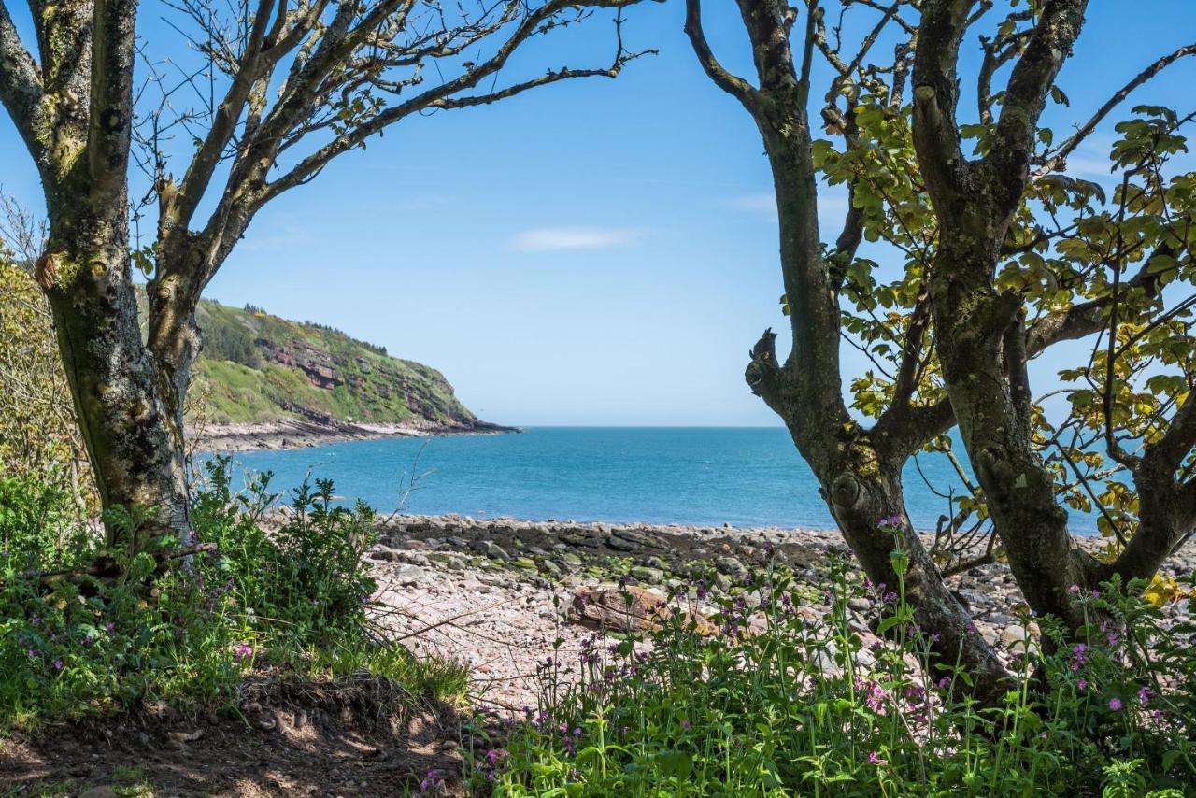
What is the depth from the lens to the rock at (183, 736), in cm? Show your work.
Opposite edges: (167, 737), (204, 734)
Real span parallel to the image plane: about 17.6 cm
Span in the image = sqrt((204 - 167)^2 + (737 - 734)^2) = 37 px
Focal length: about 840 px
Depth = focal length * real span / span in the image = 840 * 17.6 / 37 = 399.6 cm
